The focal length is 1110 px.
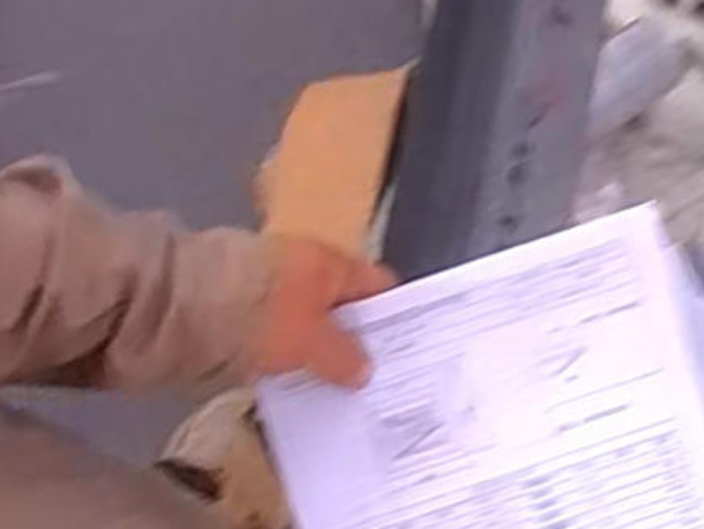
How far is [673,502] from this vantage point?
54.9 cm

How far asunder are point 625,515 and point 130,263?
0.273 meters

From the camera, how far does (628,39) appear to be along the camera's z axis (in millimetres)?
927

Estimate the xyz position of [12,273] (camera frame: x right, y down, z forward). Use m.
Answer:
(-0.139, 0.004, 0.451)

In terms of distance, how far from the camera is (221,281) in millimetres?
484

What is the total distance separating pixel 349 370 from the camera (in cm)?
53.0

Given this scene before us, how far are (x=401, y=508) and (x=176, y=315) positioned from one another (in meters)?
0.156

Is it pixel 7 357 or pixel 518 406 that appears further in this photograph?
pixel 518 406

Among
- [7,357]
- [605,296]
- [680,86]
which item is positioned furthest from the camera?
[680,86]

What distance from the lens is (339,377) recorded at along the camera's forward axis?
0.527 meters

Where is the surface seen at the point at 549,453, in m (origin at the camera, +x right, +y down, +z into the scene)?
(0.099, 0.095, 0.553)

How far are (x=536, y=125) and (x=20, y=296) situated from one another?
30.3cm

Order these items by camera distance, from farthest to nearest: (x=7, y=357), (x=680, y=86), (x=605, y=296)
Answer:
(x=680, y=86), (x=605, y=296), (x=7, y=357)

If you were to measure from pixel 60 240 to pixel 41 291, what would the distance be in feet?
0.075

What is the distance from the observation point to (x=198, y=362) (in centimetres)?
48.9

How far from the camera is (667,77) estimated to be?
945 mm

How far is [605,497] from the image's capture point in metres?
0.549

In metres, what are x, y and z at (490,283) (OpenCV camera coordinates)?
(0.068, 0.010, 0.551)

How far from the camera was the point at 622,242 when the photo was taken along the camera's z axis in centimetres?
54.9

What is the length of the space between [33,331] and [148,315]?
0.049 meters

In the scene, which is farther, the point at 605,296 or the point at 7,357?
the point at 605,296

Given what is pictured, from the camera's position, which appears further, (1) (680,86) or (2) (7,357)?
(1) (680,86)

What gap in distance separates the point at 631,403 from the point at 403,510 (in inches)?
4.99
